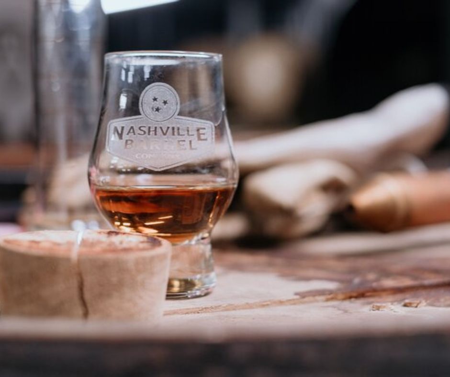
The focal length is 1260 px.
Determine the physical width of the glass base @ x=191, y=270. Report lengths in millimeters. about 26 mm
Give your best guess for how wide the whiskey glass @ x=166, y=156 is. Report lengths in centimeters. about 6.0 cm
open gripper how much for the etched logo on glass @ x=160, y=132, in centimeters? about 4.4 cm
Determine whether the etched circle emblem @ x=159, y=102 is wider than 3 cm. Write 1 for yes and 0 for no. 0
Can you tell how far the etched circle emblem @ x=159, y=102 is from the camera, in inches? about 20.4 in
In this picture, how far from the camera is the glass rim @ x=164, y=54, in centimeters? about 51.8 cm
